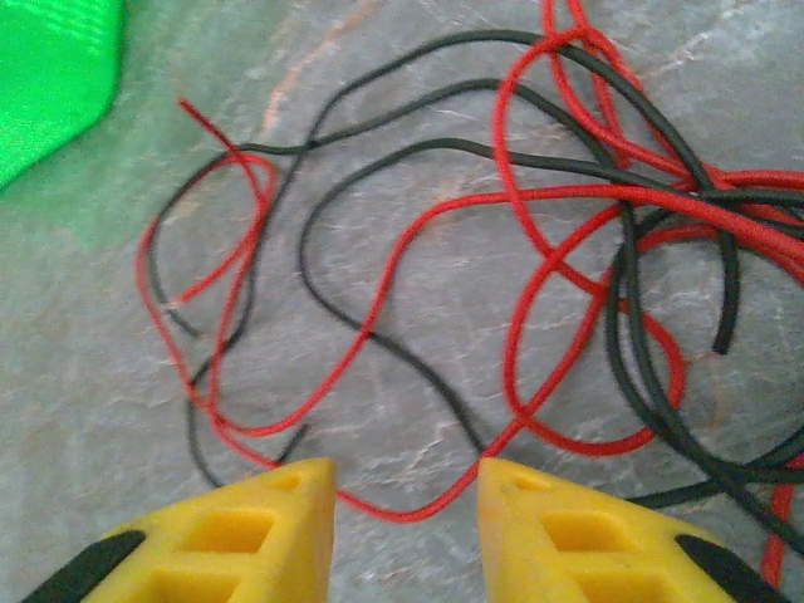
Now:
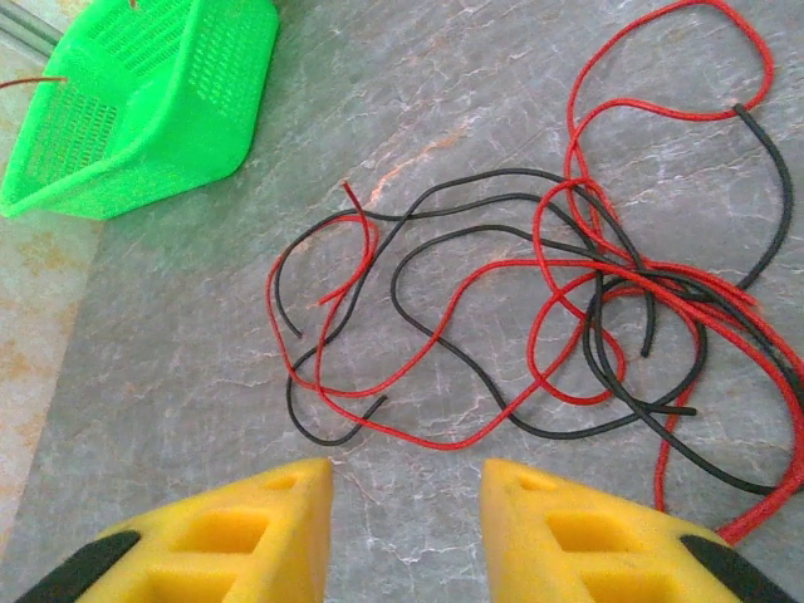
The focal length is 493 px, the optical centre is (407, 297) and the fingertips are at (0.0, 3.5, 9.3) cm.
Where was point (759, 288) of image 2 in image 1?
out of view
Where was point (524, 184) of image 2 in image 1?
[479, 62]
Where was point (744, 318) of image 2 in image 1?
out of view
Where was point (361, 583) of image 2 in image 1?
out of view
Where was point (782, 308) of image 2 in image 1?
out of view
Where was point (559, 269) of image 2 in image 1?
[550, 204]
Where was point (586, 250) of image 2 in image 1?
[594, 165]
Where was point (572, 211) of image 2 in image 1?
[563, 96]
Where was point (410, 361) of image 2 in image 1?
[337, 368]
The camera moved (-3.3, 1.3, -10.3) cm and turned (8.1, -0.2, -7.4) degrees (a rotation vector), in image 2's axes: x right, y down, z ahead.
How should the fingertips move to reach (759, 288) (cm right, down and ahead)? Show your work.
Same point in image 1: out of view, so can't triangulate
Depth by eye ≈ 19.9 cm
Right of the camera ≈ 14.4 cm
Down from the camera ≈ -0.4 cm
From the fingertips = (right, down, depth) - fingertips = (14.4, -0.4, 19.9) - (0.0, 3.5, 9.3) = (14.4, -3.9, 10.6) cm
Between the fingers? no
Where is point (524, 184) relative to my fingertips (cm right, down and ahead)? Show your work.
Same point in image 1: (479, 62)
Lens distortion: small
Corrected for the turn = (479, 62) rotated by (-8.1, 0.2, 7.4) degrees = (501, 153)
Parallax in y = 153 - 184 = -31 px
Pixels from centre = 153 - 297 = -144 px
Depth = (focal length · move down - pixels from centre · move ahead) / parallax = (493 · 1.3 - (-144) · (-10.3)) / (-31) = (640.9 - 1483.2) / (-31) = -842.3 / (-31) = 27.2 cm
Right of the camera = (x - centre x) · depth / focal length = (524 - 407) · 27.2 / 493 = 6.5 cm
Down from the camera = (y - centre y) · depth / focal length = (184 - 297) · 27.2 / 493 = -6.2 cm
From the fingertips = (right, down, depth) - fingertips = (6.5, -6.2, 27.2) - (0.0, 3.5, 9.3) = (6.5, -9.7, 17.9) cm
Between the fingers? no
